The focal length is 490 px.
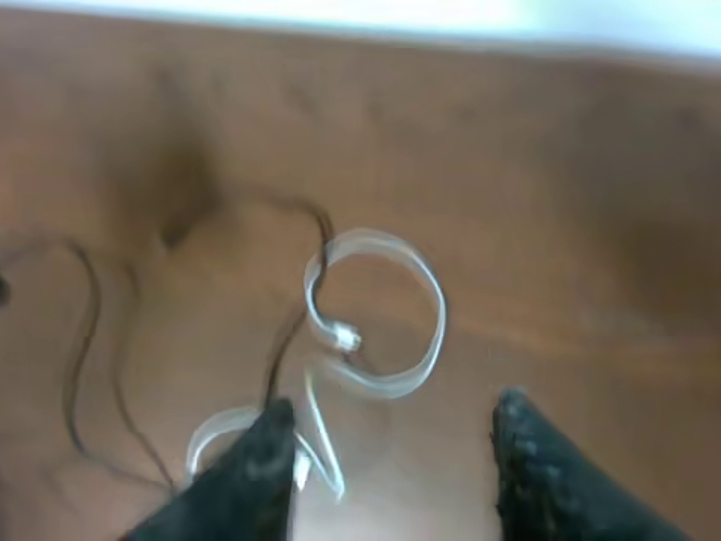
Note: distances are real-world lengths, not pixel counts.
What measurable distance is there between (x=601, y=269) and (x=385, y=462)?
0.281 metres

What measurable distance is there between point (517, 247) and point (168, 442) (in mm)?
404

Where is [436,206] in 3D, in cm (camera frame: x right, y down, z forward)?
(8.3, -6.9, 52.6)

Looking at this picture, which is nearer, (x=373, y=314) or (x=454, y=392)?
(x=454, y=392)

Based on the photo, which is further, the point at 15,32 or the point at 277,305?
the point at 15,32

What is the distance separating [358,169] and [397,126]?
0.229ft

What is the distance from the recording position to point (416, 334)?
0.485 meters

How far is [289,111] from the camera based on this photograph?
60.3 cm

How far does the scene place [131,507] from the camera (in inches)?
18.95

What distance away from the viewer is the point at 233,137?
0.606 meters

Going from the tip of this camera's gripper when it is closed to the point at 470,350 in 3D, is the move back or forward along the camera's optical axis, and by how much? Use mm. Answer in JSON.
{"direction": "forward", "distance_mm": 375}

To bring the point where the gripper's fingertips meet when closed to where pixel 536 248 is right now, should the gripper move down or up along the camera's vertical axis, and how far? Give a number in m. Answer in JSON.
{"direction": "up", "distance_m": 0.057}

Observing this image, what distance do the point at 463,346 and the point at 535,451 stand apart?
0.411 metres

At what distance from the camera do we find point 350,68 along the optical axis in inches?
23.93

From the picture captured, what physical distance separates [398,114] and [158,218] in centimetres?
30.9

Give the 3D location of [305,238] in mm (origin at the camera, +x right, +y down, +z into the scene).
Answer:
(-59, -36, 543)

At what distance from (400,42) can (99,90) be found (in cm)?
41.0

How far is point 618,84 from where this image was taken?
534mm

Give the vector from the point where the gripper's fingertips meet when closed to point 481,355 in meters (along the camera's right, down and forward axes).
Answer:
(0.113, 0.048, 0.372)

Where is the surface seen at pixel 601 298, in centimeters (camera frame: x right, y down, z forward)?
(23.5, 2.7, 46.3)

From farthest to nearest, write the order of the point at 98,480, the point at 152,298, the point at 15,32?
the point at 15,32 → the point at 152,298 → the point at 98,480

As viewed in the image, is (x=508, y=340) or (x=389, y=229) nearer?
(x=508, y=340)

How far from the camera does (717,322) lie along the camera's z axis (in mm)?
436

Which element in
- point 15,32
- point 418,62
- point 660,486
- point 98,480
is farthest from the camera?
point 15,32

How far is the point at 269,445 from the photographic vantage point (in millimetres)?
76

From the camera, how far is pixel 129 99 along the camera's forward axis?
657 mm

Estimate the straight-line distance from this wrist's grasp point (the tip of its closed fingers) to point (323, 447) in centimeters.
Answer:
39.7
